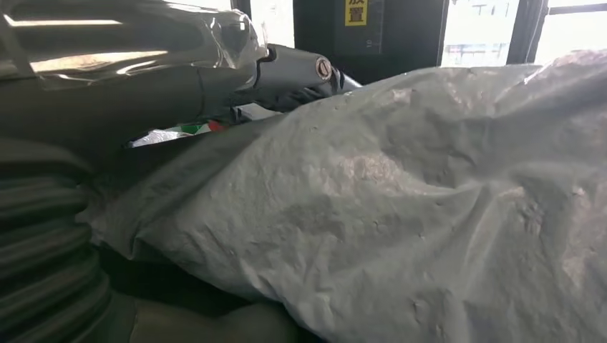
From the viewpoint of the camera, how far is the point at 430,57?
0.870 feet

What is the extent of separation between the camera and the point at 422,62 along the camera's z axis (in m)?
0.269
